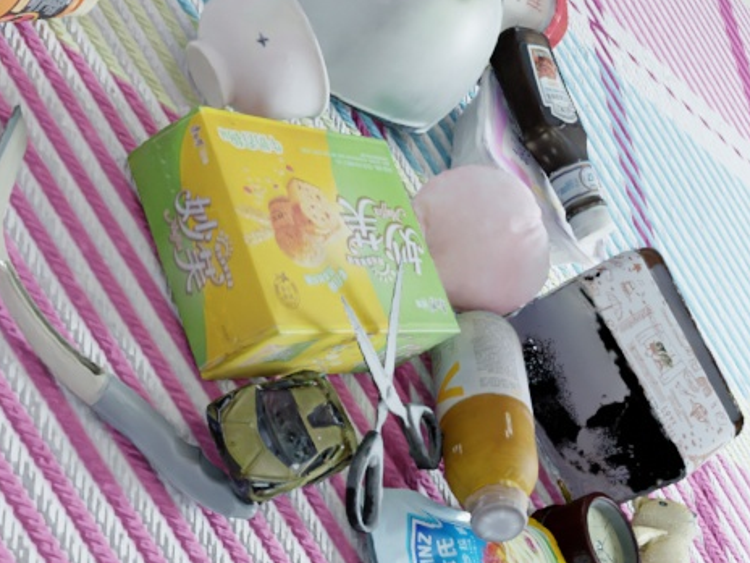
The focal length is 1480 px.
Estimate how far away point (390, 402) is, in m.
0.934
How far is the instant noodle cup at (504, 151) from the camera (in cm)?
131.8
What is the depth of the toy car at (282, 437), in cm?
88.5
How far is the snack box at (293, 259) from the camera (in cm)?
98.0
